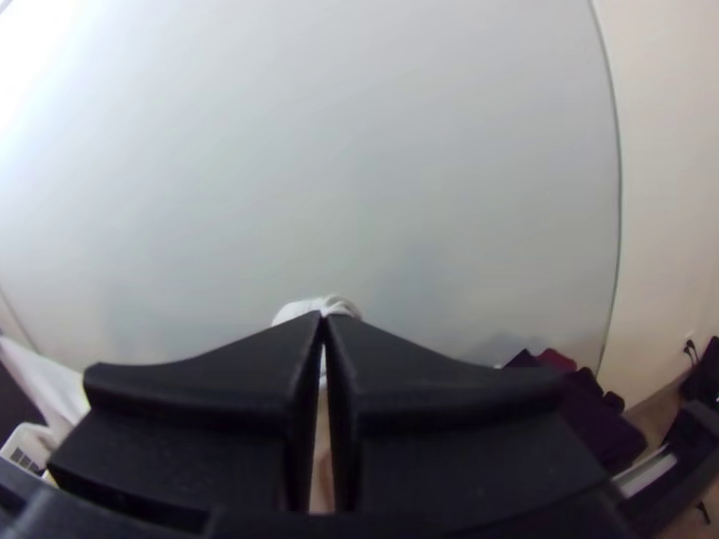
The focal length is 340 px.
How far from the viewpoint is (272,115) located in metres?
0.521

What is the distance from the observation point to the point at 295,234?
62.1cm

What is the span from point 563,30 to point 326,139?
1.688 feet

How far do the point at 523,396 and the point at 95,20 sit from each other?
84.0 cm

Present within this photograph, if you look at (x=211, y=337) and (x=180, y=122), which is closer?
(x=180, y=122)

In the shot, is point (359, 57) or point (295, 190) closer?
point (359, 57)

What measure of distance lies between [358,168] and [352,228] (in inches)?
4.33

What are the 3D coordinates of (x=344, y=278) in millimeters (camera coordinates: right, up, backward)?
(-30, -18, -665)

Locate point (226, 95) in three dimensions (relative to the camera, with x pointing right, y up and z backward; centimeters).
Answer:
(-22.6, 29.7, -50.2)

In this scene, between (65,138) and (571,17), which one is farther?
(65,138)

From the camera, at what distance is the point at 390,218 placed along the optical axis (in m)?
0.609

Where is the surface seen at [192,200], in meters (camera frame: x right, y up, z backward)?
(-0.317, 0.127, -0.588)

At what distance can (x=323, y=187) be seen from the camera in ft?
1.907

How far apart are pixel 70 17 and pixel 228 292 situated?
74.5 centimetres

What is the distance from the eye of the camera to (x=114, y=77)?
46.5 cm

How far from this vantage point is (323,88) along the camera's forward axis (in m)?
0.503

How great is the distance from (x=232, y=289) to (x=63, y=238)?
19.37 inches

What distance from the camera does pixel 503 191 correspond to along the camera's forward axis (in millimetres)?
587

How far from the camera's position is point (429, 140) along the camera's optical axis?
1.787 ft

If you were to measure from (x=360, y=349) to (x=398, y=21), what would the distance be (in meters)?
0.574

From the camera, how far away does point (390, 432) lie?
4.1cm
